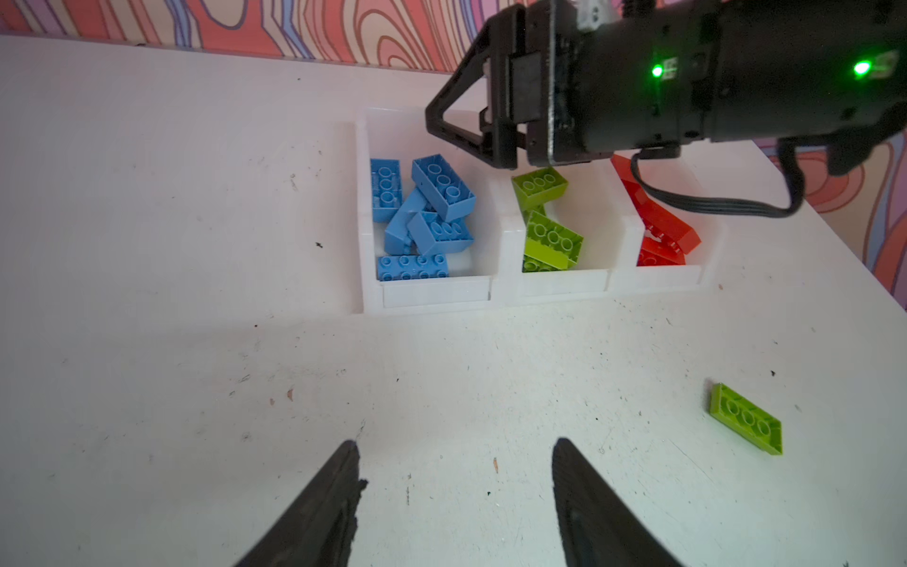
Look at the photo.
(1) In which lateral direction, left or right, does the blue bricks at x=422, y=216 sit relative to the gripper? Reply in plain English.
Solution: The blue bricks at x=422, y=216 is positioned to the gripper's left.
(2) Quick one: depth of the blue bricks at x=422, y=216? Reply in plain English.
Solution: Seen from the camera, the blue bricks at x=422, y=216 lies at a depth of 28.4 cm.
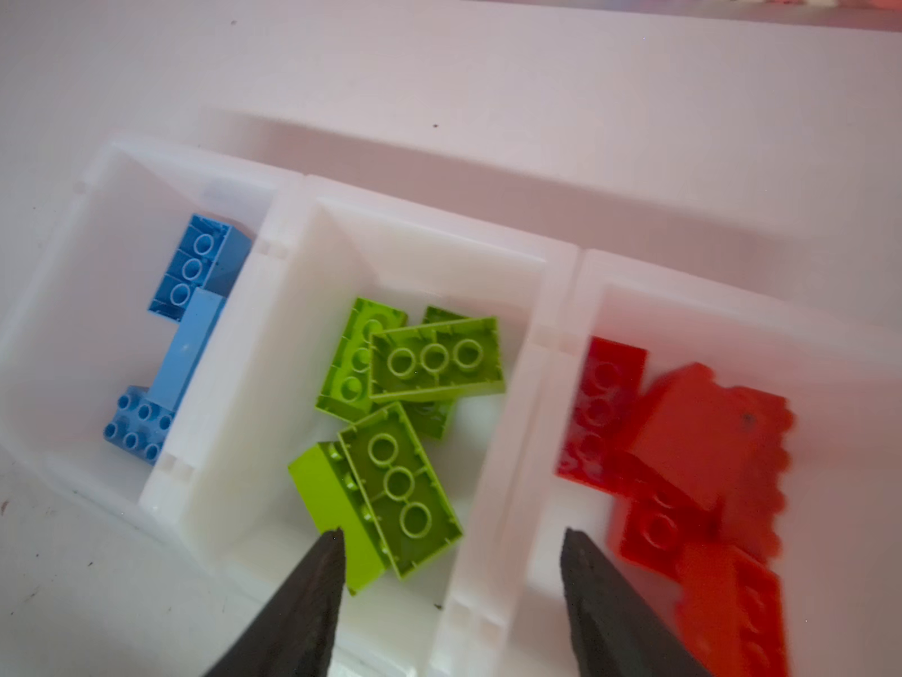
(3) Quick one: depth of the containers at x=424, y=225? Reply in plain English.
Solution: Seen from the camera, the containers at x=424, y=225 lies at a depth of 15.3 cm.
